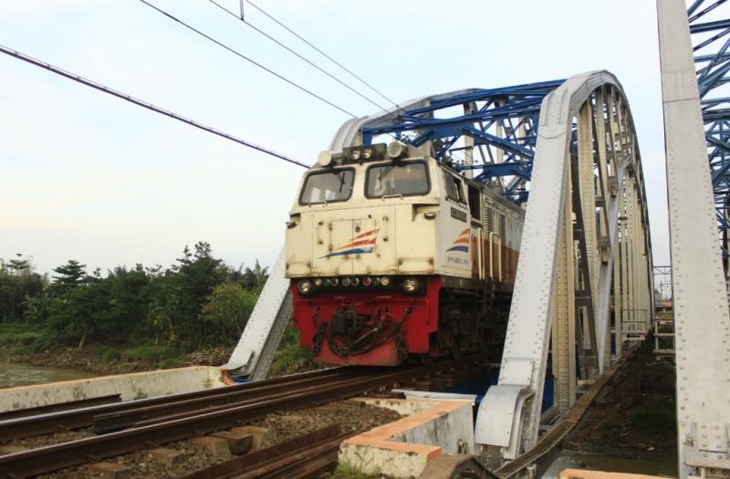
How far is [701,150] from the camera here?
22.4ft

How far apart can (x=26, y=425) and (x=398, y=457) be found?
3.53m

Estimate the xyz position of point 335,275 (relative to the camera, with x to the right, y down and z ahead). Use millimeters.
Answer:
(-454, 545, 9078)

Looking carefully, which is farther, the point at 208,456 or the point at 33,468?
the point at 208,456

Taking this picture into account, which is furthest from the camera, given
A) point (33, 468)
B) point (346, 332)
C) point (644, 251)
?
point (644, 251)

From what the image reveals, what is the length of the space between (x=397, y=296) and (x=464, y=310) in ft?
6.78

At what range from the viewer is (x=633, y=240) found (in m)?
20.9

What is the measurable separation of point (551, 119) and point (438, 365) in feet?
14.7

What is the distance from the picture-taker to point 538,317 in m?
7.29

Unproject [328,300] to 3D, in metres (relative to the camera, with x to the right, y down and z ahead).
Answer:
(-0.58, 0.96, 9.35)

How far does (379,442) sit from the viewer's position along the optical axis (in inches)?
160

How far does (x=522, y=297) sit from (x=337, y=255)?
2945 millimetres

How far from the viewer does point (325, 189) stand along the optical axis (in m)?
9.91

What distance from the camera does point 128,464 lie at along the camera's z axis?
4449mm

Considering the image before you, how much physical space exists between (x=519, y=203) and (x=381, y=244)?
14.6 metres

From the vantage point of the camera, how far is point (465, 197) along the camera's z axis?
33.1ft

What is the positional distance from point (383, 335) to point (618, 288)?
10.7 metres

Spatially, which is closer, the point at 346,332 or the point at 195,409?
the point at 195,409

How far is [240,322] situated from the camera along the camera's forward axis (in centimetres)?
2569

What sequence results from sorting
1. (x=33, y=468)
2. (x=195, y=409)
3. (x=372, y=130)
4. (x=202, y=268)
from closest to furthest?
1. (x=33, y=468)
2. (x=195, y=409)
3. (x=372, y=130)
4. (x=202, y=268)

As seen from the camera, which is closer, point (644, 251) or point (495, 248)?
point (495, 248)

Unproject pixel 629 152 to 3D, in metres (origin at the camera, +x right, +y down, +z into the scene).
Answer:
(8.40, -2.76, 18.84)

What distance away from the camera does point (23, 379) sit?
80.1 feet
